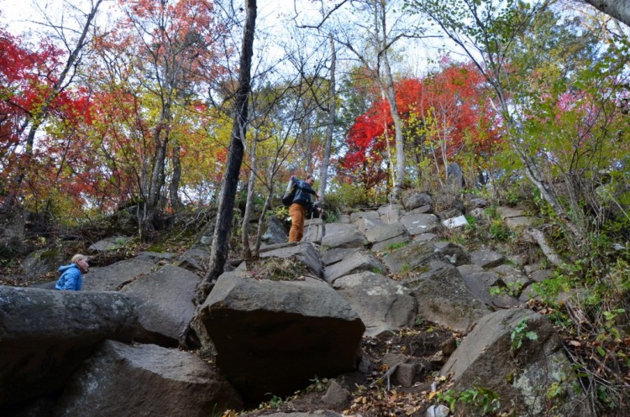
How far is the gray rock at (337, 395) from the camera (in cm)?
416.0
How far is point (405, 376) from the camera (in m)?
4.48
